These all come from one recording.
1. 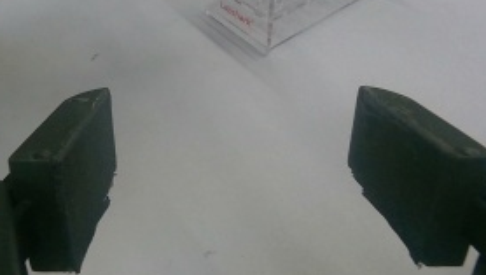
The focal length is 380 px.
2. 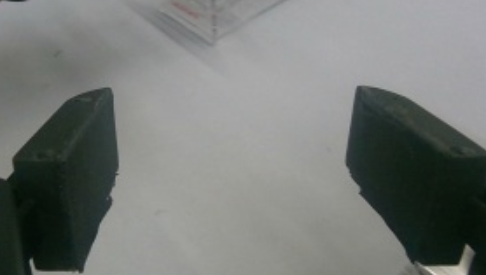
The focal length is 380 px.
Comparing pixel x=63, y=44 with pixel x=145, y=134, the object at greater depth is pixel x=63, y=44.
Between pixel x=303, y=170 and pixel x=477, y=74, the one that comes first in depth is pixel x=303, y=170.
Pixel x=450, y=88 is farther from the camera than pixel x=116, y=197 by 6.4 centimetres.
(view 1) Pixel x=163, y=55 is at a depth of 28.9 centimetres.
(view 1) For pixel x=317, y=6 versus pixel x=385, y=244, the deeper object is pixel x=317, y=6.
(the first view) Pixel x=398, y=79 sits 27.7 centimetres from the camera.
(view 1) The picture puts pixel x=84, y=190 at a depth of 8.0 centimetres.
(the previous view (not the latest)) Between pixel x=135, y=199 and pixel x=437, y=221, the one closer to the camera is pixel x=437, y=221.
